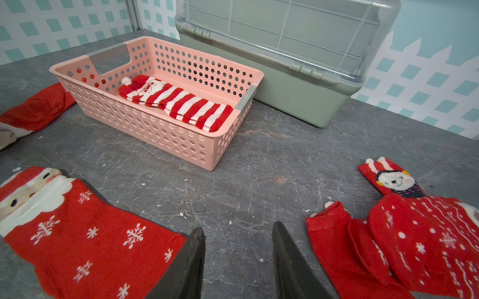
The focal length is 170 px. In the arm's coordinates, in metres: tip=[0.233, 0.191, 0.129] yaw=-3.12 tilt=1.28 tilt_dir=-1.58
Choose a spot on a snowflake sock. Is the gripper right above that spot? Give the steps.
Snowflake sock: at (86, 240)
Where the gripper would land: (223, 284)
Error right in the image ≈ -0.154 m
Error up in the image ≈ 0.030 m
Image right, in the arm's axes = (cos(yaw), sin(yaw)) = (cos(-3.12), sin(-3.12)) = (-1.000, -0.022)
Image up, in the arm's axes = (-sin(yaw), cos(yaw)) = (0.022, -1.000)
Move = error right * image right + error up * image up = -0.154 * (-1.000, -0.022) + 0.030 * (0.022, -1.000) = (0.155, -0.027) m
New position = tip + move = (0.233, 0.191) + (0.155, -0.027) = (0.388, 0.164) m
Length of the move = sqrt(0.155^2 + (-0.027)^2) = 0.157 m
Lined up (within 0.02 m)? 0.157 >= 0.02, so no
